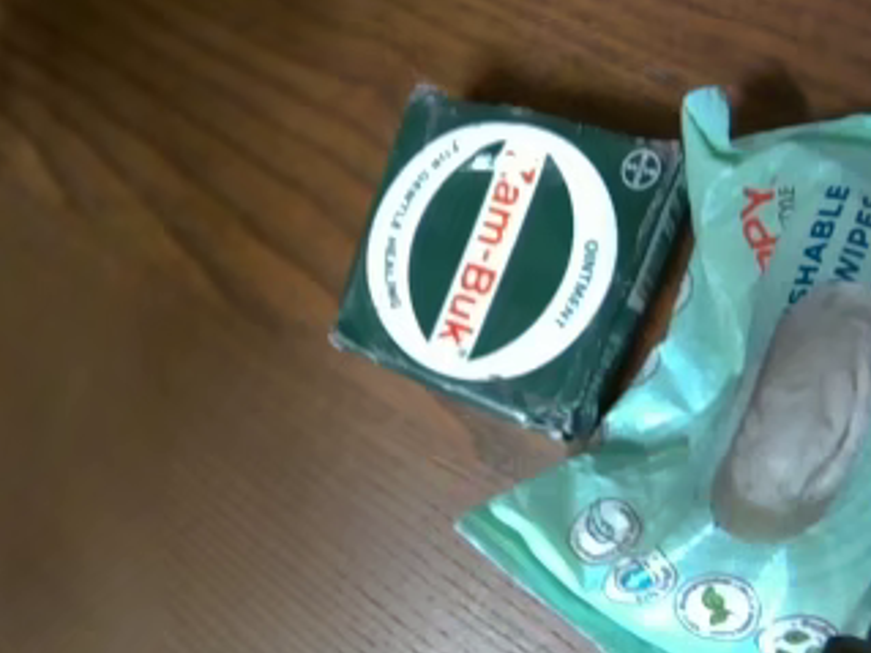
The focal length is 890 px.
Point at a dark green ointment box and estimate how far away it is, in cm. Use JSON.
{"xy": [531, 203], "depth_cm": 18.8}
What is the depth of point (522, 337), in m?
0.188
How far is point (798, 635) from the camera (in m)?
0.154
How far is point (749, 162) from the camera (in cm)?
16.2
